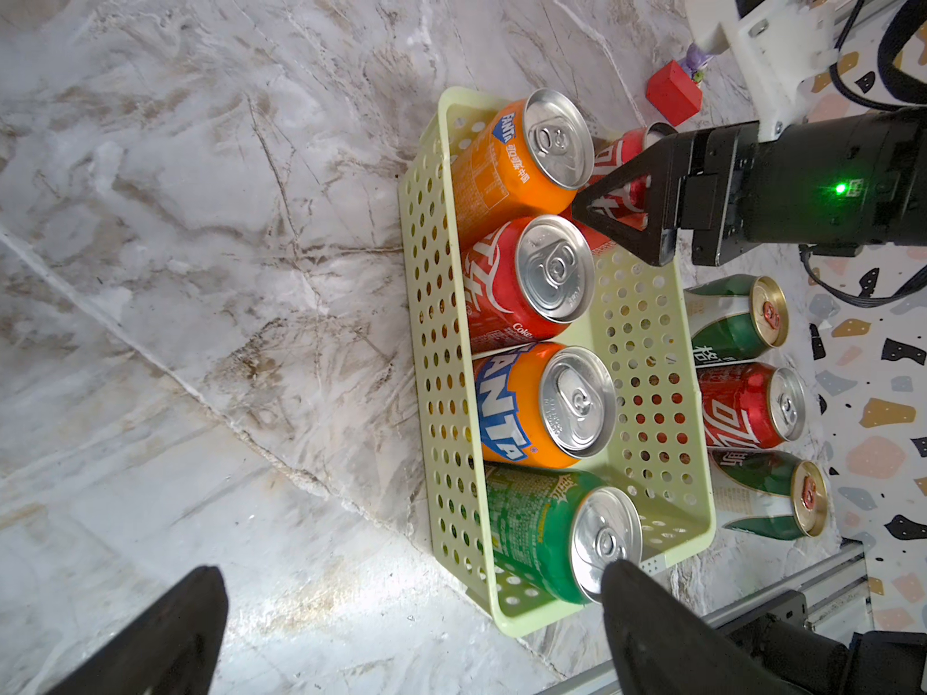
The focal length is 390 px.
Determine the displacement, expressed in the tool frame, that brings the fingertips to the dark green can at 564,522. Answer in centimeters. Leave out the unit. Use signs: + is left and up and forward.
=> (-7.5, -6.5, 7.6)
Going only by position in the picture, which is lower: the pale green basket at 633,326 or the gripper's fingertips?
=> the gripper's fingertips
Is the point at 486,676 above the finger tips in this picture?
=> no
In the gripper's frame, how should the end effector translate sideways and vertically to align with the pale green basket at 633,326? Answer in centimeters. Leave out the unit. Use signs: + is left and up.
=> (-19.4, -4.1)
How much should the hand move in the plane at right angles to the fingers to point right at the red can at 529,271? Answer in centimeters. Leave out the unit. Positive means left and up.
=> (-5.9, 3.7)
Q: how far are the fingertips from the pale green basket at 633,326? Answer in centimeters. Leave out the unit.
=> 32.4
